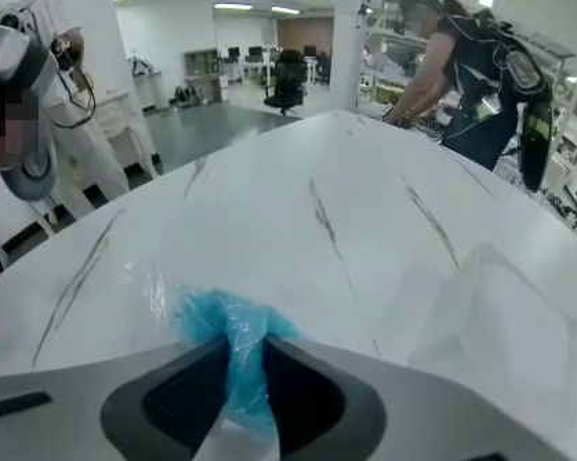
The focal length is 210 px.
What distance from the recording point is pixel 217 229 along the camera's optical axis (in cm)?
17.6

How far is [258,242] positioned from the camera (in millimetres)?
169

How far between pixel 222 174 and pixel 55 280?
214mm

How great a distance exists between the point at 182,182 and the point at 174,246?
4.03 inches

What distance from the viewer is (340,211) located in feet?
0.651

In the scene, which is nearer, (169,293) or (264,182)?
(169,293)

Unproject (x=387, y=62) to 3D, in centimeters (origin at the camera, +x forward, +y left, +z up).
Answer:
(171.3, -103.0, 162.5)

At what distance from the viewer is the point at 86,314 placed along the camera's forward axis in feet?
0.351

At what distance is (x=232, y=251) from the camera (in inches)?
6.33

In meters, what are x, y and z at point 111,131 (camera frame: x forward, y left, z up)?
(0.993, 1.123, 0.663)

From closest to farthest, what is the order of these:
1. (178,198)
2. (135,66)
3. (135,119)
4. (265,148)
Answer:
(178,198) < (265,148) < (135,119) < (135,66)

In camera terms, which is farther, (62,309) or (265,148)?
(265,148)

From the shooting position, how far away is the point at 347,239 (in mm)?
173

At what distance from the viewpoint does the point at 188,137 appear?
222.4 cm

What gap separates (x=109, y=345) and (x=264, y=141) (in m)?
0.312

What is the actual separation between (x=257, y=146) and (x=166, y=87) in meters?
4.631

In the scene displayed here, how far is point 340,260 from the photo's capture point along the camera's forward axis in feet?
0.521

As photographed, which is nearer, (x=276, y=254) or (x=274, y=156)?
(x=276, y=254)

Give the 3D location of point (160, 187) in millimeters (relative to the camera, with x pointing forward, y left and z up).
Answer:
(220, 152, 54)

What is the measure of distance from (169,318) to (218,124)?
2.982 meters

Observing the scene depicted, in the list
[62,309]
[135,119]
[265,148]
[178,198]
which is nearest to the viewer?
[62,309]

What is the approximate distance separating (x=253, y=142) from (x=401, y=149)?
23.3 centimetres

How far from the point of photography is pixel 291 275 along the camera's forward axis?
14.8cm
